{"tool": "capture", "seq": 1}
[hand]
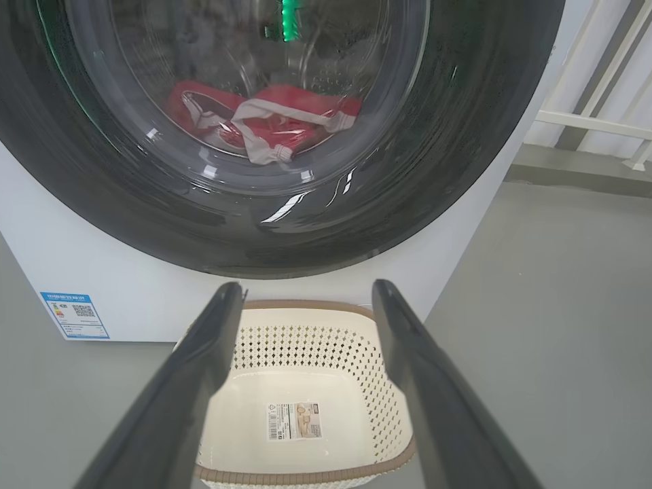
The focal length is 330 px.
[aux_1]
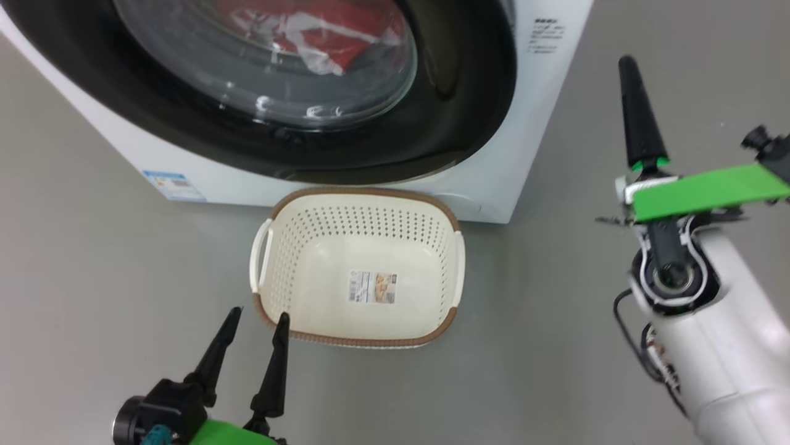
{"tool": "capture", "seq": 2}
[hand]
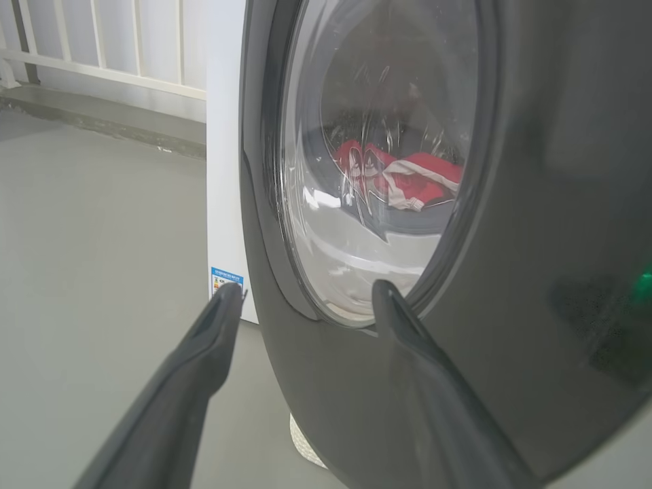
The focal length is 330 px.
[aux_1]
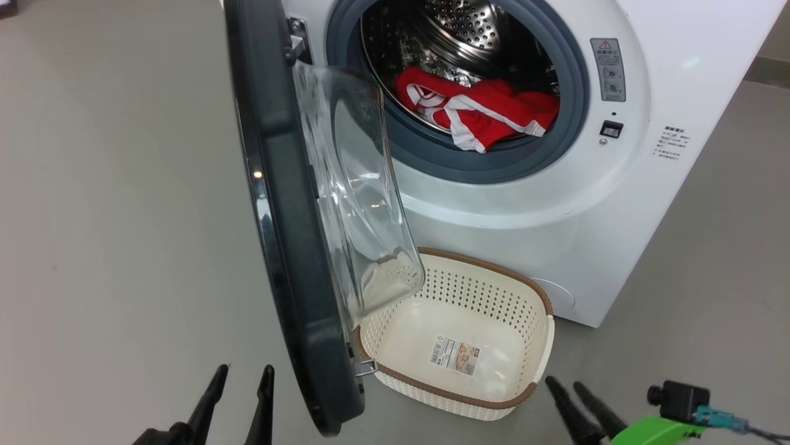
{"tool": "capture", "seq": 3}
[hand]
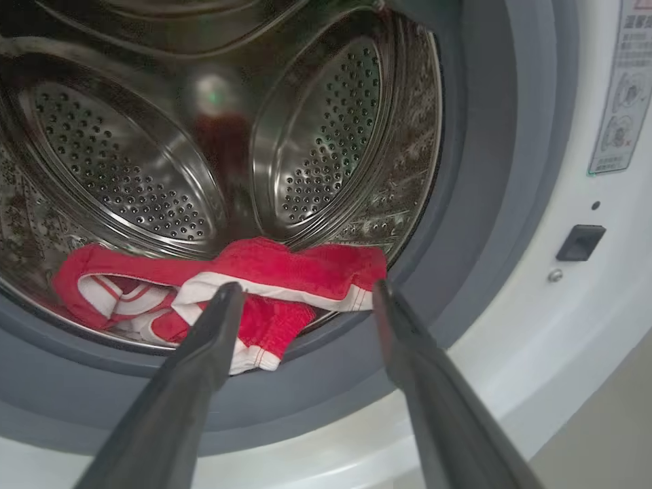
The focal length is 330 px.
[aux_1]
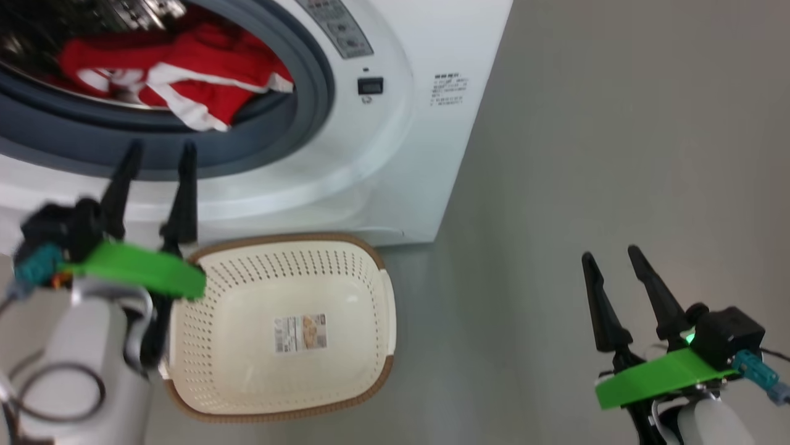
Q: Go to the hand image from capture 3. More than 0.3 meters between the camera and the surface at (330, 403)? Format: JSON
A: {"result": false}
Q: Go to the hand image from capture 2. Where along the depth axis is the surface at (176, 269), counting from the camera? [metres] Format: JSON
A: {"result_m": 0.81}
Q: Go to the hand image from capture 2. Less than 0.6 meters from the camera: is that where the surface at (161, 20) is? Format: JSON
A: {"result": false}
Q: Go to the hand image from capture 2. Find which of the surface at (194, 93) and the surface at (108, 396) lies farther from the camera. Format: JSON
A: {"result": "surface at (194, 93)"}
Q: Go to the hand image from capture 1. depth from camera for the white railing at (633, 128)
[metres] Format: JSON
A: {"result_m": 1.30}
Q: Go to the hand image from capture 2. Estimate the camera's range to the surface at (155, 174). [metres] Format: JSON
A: {"result_m": 1.11}
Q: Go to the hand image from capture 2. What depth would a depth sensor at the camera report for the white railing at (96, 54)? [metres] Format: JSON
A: {"result_m": 1.05}
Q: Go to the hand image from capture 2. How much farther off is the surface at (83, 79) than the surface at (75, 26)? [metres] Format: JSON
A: {"result_m": 0.16}
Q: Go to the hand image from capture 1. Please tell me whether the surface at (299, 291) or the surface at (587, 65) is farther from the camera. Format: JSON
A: {"result": "surface at (587, 65)"}
